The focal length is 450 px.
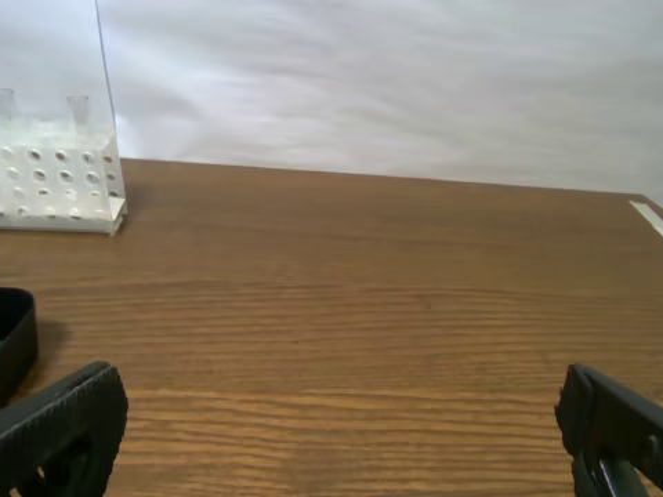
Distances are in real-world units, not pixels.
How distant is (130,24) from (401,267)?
16.15 inches

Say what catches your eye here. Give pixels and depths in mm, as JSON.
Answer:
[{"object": "rack", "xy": [13, 180], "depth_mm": 412}, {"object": "white wall", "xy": [383, 69], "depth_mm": 565}]

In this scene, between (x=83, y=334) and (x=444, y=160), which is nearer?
(x=83, y=334)

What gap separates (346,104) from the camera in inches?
23.09

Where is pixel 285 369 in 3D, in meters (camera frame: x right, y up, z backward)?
(-0.033, -0.087, -0.325)

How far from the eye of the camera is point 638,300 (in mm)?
449

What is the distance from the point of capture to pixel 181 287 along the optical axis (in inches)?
15.36

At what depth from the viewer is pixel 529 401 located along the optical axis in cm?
32.2

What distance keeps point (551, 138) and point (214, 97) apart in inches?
18.31

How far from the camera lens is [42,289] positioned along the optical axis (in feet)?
1.215

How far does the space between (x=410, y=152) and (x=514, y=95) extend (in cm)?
15.3

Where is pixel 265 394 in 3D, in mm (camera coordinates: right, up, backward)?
(-44, -98, -305)

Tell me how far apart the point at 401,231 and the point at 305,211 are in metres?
0.113

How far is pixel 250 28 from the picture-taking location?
0.529 metres

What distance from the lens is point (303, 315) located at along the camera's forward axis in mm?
377

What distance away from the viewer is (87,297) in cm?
36.7

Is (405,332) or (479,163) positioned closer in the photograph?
(405,332)

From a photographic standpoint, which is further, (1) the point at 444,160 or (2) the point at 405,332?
(1) the point at 444,160
